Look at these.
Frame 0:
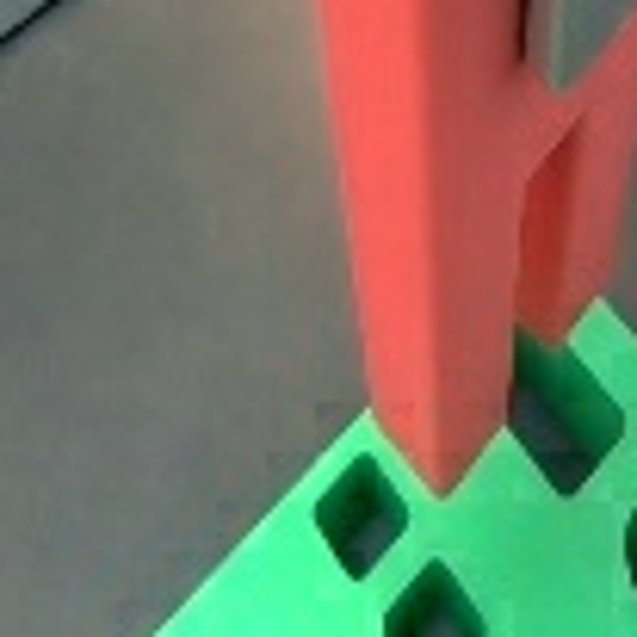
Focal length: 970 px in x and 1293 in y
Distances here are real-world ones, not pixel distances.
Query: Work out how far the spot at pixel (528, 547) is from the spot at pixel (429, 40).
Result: The vector from the spot at pixel (528, 547) to the spot at pixel (429, 40) has a length of 0.242 meters.
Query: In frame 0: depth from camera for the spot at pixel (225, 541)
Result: The depth at the spot at pixel (225, 541) is 0.406 meters.
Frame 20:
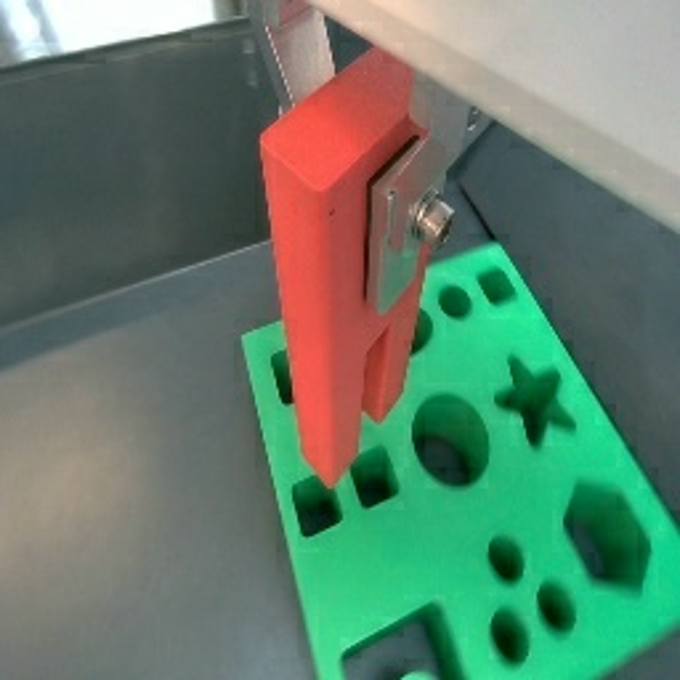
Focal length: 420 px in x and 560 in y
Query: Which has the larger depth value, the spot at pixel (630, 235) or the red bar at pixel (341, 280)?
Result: Between the spot at pixel (630, 235) and the red bar at pixel (341, 280), the one lying at greater depth is the spot at pixel (630, 235).
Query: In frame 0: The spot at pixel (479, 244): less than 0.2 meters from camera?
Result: Yes
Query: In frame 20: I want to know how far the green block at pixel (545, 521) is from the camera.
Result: The camera is separated from the green block at pixel (545, 521) by 0.256 meters.
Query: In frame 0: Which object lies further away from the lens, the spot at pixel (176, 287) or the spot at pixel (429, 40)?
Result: Between the spot at pixel (176, 287) and the spot at pixel (429, 40), the one lying at greater depth is the spot at pixel (176, 287).
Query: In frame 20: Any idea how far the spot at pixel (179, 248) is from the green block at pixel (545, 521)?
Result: The spot at pixel (179, 248) and the green block at pixel (545, 521) are 0.347 meters apart.
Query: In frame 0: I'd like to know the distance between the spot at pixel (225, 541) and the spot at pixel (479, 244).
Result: The 3D distance between the spot at pixel (225, 541) and the spot at pixel (479, 244) comes to 0.260 meters.
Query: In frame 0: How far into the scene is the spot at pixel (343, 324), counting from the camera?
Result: The image puts the spot at pixel (343, 324) at a depth of 0.434 meters.
